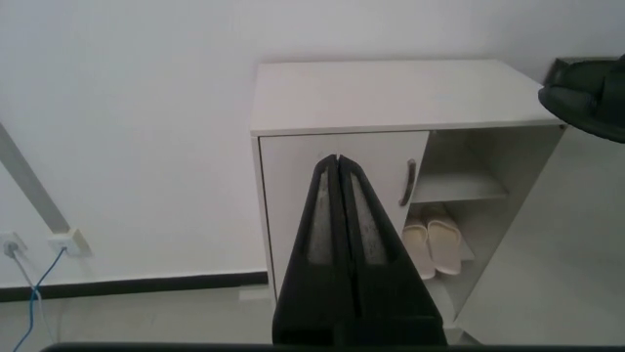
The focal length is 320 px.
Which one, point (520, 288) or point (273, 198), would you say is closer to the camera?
point (273, 198)

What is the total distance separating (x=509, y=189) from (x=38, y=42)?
788 millimetres

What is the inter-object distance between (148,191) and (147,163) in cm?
7.2

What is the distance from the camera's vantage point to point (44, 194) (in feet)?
2.154

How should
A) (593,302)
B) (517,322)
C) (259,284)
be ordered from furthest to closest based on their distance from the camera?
(259,284)
(517,322)
(593,302)

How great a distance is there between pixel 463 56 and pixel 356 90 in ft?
0.870

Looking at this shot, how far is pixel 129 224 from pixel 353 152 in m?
0.601

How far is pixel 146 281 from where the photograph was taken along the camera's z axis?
85.5 centimetres

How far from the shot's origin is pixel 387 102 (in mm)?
413

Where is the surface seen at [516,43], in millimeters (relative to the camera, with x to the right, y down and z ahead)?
(363, -245, 571)

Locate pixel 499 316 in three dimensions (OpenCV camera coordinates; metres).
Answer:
(0.363, 0.262, 0.622)

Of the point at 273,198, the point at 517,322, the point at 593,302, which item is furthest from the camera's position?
the point at 517,322

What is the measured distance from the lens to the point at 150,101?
563mm

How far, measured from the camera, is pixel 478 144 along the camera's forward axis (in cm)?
63.2

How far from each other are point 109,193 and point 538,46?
883 mm

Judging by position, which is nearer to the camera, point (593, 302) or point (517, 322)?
point (593, 302)

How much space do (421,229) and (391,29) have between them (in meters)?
0.391

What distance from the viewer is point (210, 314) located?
849 mm

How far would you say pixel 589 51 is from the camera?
59.5 cm

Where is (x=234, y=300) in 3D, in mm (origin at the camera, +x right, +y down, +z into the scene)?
(-211, 325, 875)

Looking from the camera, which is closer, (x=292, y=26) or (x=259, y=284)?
(x=292, y=26)

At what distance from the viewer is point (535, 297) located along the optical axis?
54.8 centimetres

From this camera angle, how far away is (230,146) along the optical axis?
24.92 inches
